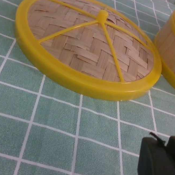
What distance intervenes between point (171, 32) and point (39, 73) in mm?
216

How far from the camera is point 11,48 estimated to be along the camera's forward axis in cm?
28.9

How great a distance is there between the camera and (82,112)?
26.6 centimetres

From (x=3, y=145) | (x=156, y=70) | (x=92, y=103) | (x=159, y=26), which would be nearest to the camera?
(x=3, y=145)

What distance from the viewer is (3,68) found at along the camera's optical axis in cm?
26.3

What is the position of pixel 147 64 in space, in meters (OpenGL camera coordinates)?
(0.083, 0.031, -0.347)

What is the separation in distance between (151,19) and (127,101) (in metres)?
0.27

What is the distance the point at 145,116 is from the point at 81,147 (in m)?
0.11

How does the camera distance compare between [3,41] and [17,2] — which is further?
[17,2]

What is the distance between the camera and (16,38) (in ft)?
0.98

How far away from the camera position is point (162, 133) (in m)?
0.30

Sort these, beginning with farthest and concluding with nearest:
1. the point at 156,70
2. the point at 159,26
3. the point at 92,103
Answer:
the point at 159,26, the point at 156,70, the point at 92,103

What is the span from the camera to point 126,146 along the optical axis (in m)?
0.26

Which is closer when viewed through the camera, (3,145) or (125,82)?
(3,145)

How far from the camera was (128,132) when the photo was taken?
0.27 meters

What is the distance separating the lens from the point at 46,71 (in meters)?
0.28

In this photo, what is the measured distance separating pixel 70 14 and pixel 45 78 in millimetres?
110

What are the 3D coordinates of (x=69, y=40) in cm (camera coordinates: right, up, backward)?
(-2.2, 5.9, -30.1)

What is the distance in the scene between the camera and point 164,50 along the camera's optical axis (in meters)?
0.38

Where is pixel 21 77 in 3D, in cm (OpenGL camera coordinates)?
(-7.3, 1.1, -26.5)

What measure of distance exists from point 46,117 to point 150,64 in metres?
0.18

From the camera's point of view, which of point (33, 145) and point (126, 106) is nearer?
point (33, 145)

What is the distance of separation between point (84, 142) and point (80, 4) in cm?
22.5
